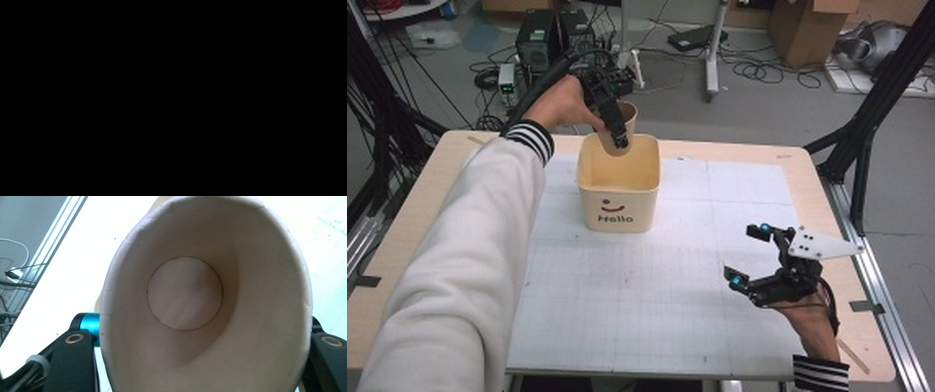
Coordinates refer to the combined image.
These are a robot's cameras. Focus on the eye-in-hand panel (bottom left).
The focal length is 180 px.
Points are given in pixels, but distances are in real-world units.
The spot at pixel (176, 300) and the spot at pixel (82, 280) are twenty-two centimetres apart.
Straight-line distance, the spot at pixel (183, 314) to the spot at pixel (344, 300): twenty-nine centimetres.
Taking the spot at pixel (70, 348) as the reference, the spot at pixel (183, 314) is farther away by eleven centimetres.
The spot at pixel (176, 300) sits eighteen centimetres from the camera.
